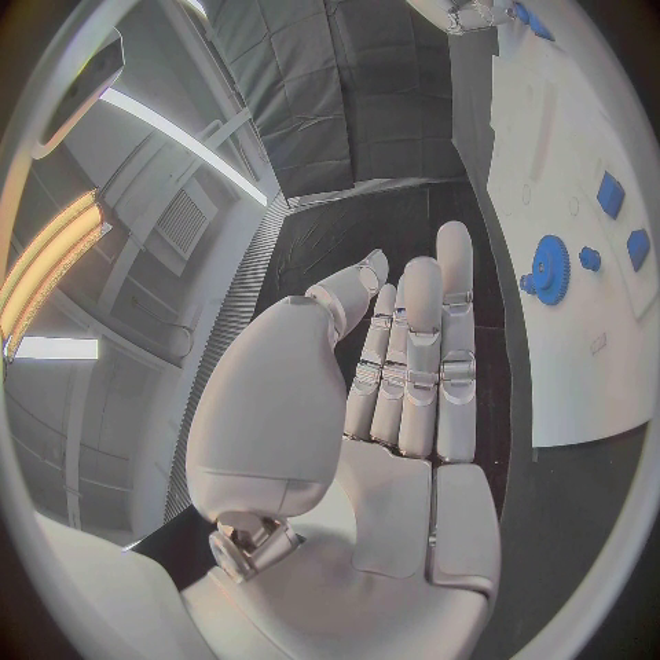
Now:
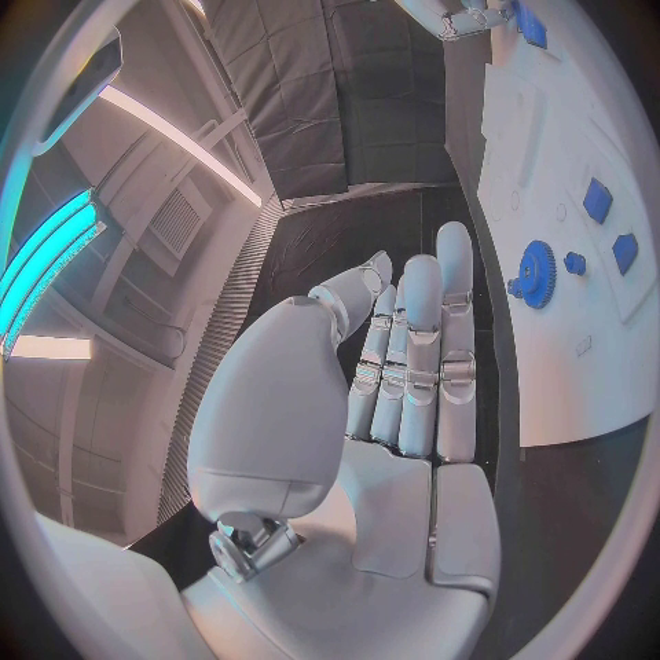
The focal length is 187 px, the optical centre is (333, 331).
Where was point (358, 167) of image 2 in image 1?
[363, 163]
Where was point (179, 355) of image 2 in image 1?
[187, 354]
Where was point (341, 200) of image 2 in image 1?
[347, 197]
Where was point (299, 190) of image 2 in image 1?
[304, 188]
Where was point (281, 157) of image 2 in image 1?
[286, 155]
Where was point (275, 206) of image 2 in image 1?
[281, 205]
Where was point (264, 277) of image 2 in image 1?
[271, 275]
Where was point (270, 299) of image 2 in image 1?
[275, 297]
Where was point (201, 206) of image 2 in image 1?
[207, 206]
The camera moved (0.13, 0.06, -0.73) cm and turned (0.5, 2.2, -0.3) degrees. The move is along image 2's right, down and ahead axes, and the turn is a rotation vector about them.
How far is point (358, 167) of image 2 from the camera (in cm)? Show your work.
In image 1: (363, 163)
Lens distortion: too large to triangulate
Depth: about 108.9 cm
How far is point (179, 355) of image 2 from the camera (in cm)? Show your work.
In image 1: (187, 354)
Lens distortion: too large to triangulate
Depth: about 116.9 cm
